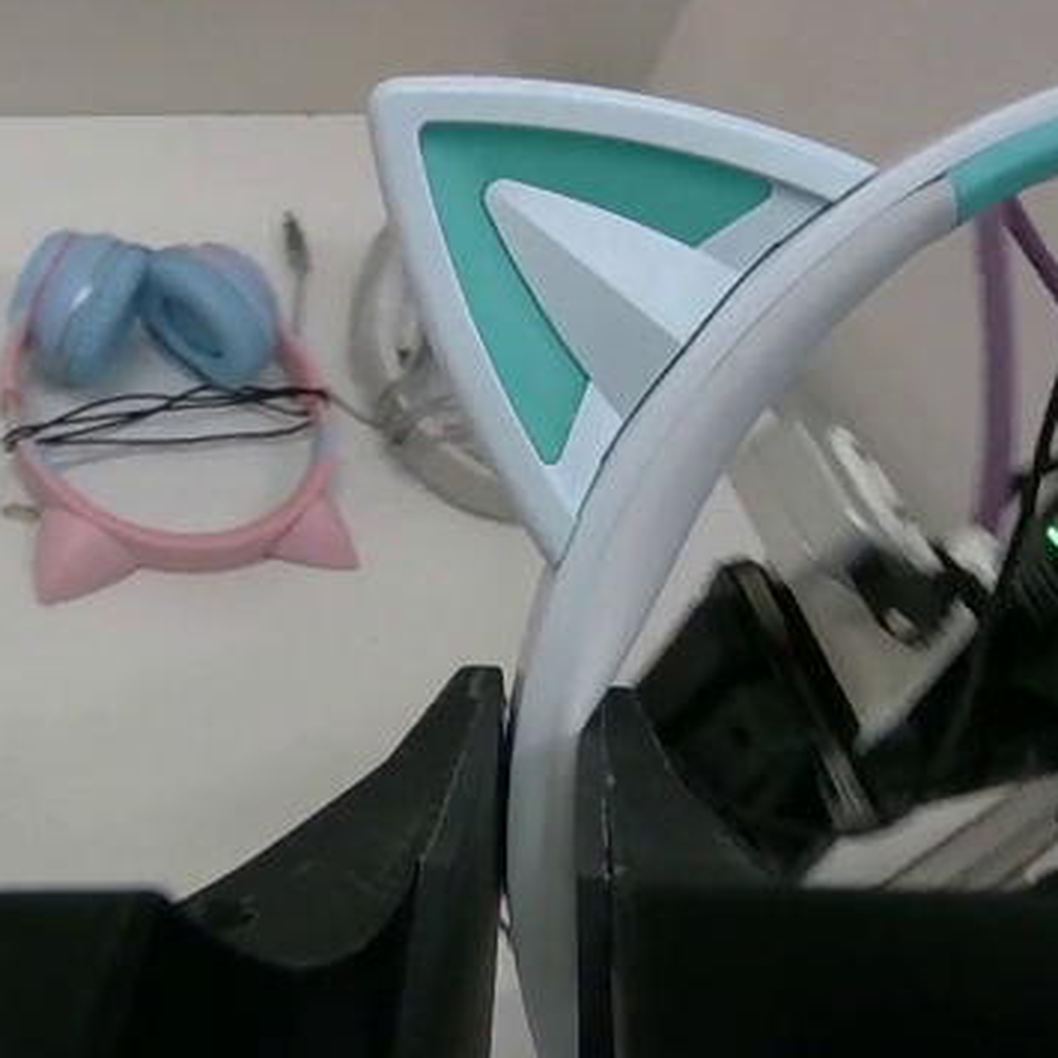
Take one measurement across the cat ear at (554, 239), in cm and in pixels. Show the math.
Actual size ≈ 3.6 cm
Edge pixels: (374, 93), (687, 346)
Size in the image = √((687 - 374)² + (346 - 93)²) = 402 px
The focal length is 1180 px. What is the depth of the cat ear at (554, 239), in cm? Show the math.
Depth = focal length × actual size / size in the image = 1180 × 3.6 / 402 = 10.6 cm
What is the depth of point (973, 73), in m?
0.843
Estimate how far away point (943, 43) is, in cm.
85.5
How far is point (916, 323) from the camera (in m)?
0.928
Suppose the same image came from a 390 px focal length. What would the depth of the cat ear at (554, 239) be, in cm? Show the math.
Depth = focal length × actual size / size in the image = 390 × 3.6 / 402 = 3.5 cm
